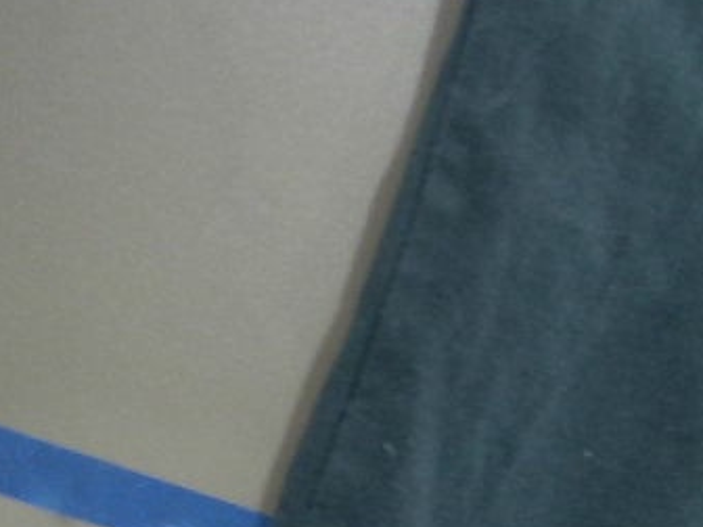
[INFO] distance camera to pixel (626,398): 183 millimetres.
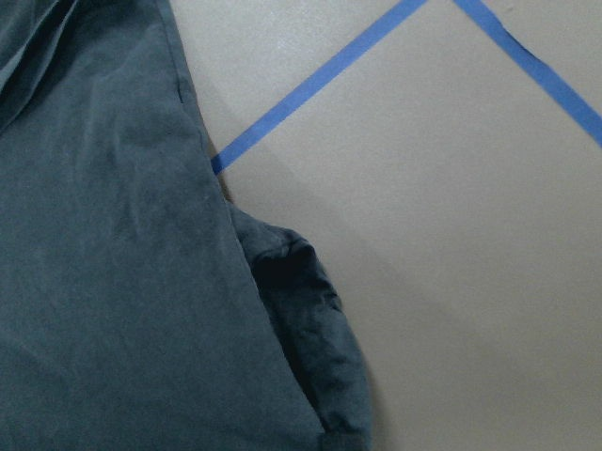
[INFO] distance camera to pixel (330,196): 229 millimetres.
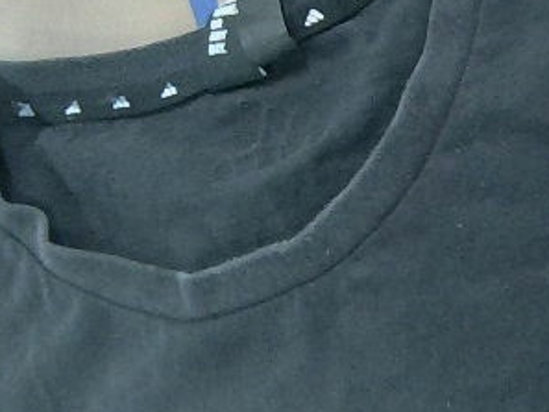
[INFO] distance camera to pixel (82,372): 301 millimetres.
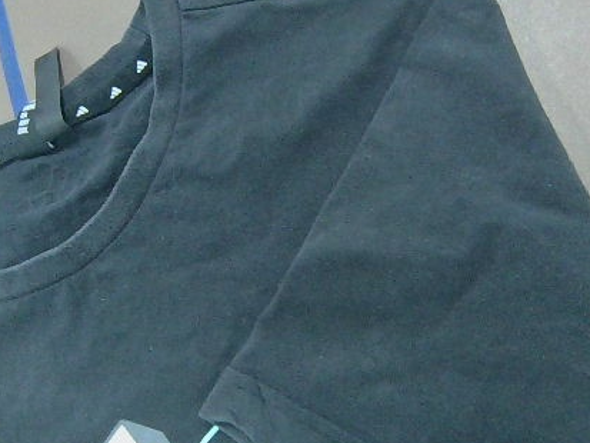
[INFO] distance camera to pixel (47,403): 312 millimetres.
